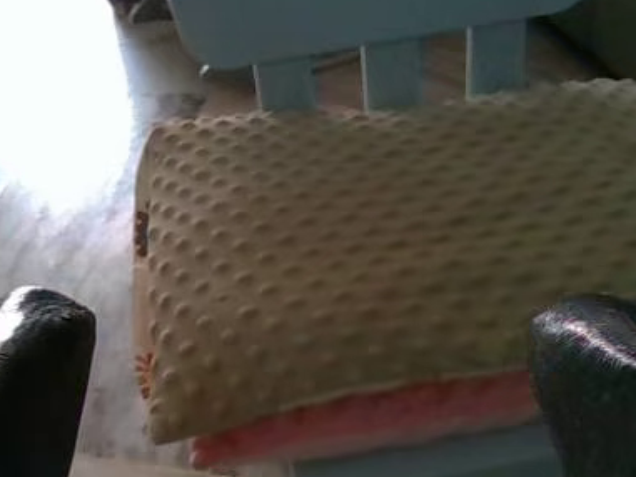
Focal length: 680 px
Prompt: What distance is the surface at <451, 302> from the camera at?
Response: 403 millimeters.

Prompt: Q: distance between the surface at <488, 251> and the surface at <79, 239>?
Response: 848 millimeters.

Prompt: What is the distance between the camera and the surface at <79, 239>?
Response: 1111 millimeters.

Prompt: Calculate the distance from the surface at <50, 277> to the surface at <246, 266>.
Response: 729 millimeters.

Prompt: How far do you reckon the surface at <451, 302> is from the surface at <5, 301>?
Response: 335 millimeters.

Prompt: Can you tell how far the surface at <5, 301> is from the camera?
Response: 93 millimeters.

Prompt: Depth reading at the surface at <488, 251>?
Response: 426 millimeters.

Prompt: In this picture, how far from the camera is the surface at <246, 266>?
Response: 421 millimeters.

